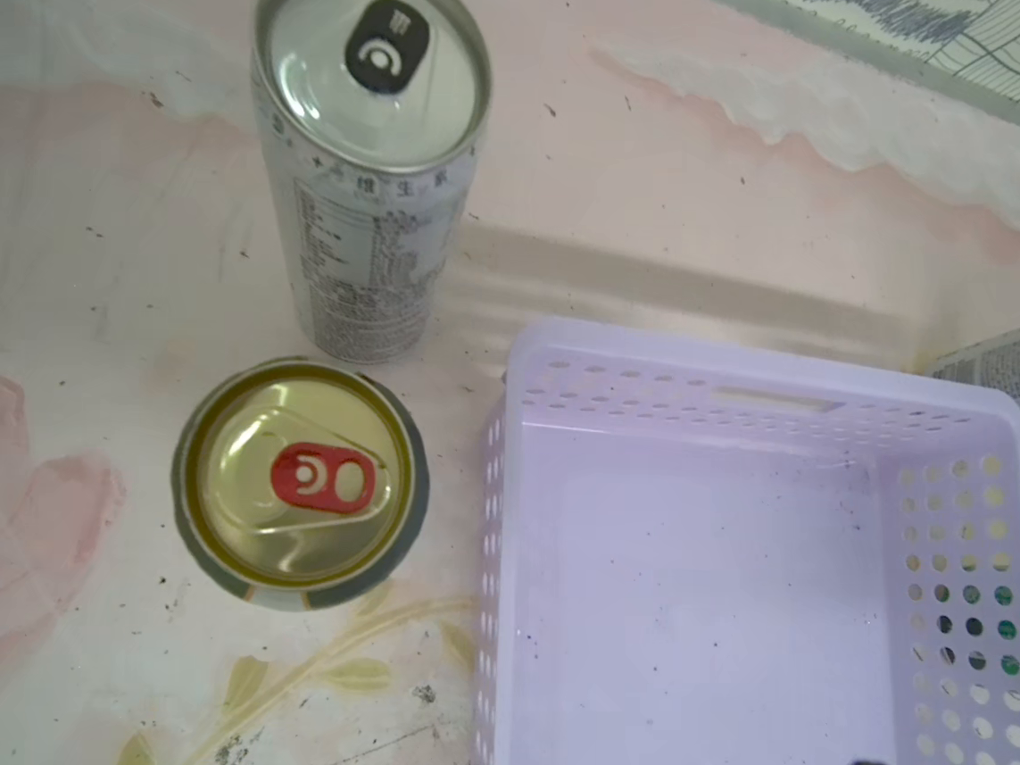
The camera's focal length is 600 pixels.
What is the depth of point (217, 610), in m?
0.240
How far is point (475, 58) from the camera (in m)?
0.150
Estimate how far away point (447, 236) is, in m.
0.181
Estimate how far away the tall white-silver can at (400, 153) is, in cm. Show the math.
Actual size ≈ 5.2 cm
Edges: (262, 153), (476, 153)
Size in the image = 476 - 262 = 214 px
Depth = focal length × actual size / size in the image = 600 × 5.2 / 214 = 14.6 cm
